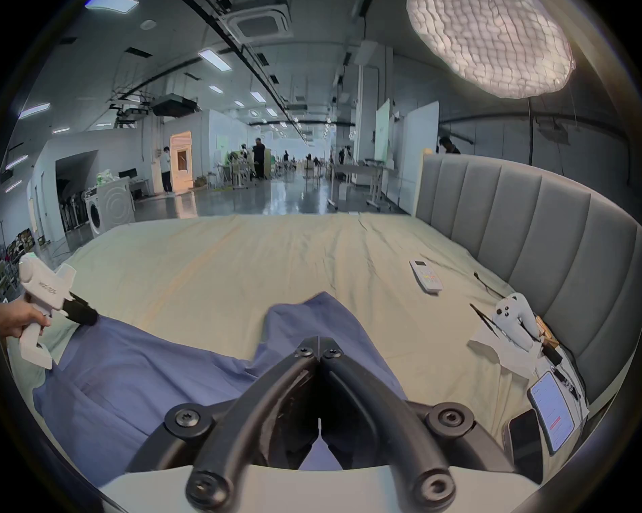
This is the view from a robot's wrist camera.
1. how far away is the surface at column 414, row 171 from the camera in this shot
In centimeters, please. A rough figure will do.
Somewhere near 258 cm.
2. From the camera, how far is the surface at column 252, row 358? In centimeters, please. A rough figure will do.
The depth is 24 cm.
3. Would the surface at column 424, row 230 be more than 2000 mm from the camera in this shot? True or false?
false
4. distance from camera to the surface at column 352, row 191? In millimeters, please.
I'd estimate 4655 mm.
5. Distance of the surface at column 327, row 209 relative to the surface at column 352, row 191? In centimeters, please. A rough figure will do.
They're about 197 cm apart.
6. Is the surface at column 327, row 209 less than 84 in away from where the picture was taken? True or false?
false
